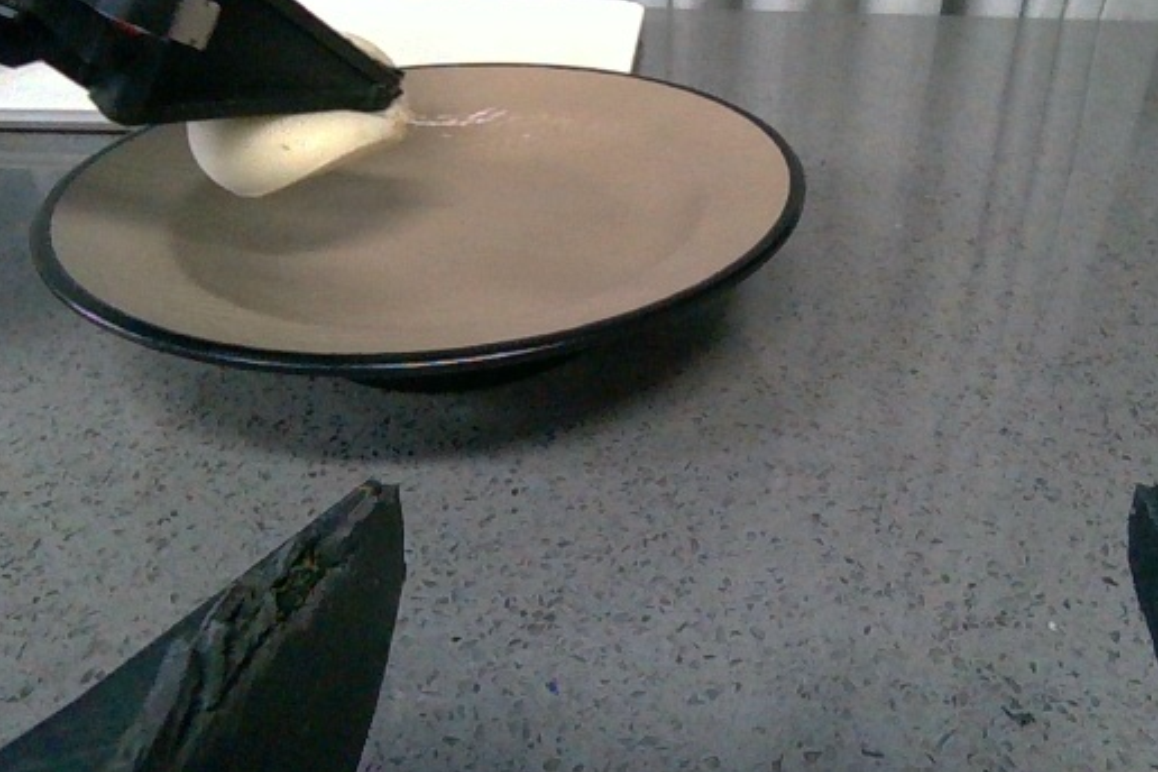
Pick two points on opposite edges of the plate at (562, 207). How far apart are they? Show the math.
Real span ≈ 20.4 cm
Opposite edges: (36, 258), (802, 185)
Span in pixels = √((802 - 36)² + (258 - 185)²) = 769 px
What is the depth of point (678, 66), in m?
0.573
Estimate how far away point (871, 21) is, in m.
0.687
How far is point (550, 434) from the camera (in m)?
0.243
